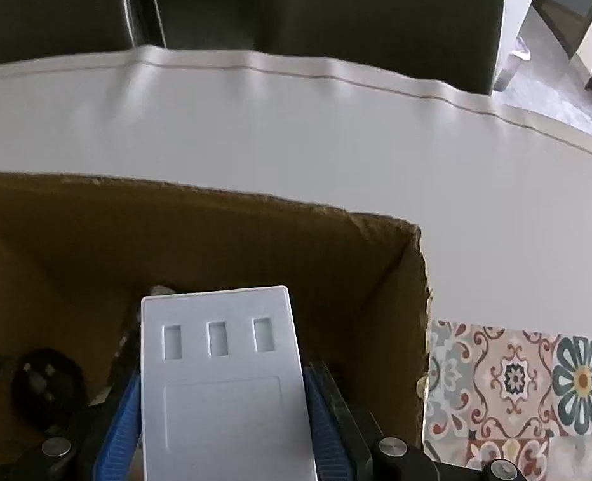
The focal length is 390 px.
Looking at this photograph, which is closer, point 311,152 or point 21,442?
point 21,442

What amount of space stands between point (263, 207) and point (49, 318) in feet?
0.705

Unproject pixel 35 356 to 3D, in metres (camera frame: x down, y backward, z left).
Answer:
(0.079, -0.218, 0.177)

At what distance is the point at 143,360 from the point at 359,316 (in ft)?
0.490

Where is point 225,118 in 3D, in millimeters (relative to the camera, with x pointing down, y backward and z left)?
(-125, -381, 68)

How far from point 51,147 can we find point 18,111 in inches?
4.09

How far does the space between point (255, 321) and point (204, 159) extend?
10.44 inches

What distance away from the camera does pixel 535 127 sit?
43.2 centimetres

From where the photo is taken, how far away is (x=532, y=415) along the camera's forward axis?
26.8 centimetres

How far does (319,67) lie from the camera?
0.428 meters

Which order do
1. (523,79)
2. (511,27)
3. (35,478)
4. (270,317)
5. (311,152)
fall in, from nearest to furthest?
(35,478) < (270,317) < (311,152) < (511,27) < (523,79)

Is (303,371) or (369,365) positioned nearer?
(303,371)

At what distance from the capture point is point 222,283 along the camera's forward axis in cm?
22.7

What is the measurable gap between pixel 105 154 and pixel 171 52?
0.173 metres

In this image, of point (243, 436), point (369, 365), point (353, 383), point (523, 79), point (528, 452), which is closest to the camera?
point (243, 436)

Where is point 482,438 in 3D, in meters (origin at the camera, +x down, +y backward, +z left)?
(0.149, -0.258, -0.156)

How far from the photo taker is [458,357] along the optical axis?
0.942 feet

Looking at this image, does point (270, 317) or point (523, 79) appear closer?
point (270, 317)

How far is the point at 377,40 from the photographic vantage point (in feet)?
1.813

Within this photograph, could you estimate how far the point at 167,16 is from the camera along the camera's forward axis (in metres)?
1.671

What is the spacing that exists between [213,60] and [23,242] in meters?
0.314

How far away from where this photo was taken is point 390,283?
17.9cm

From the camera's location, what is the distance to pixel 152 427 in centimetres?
9.5
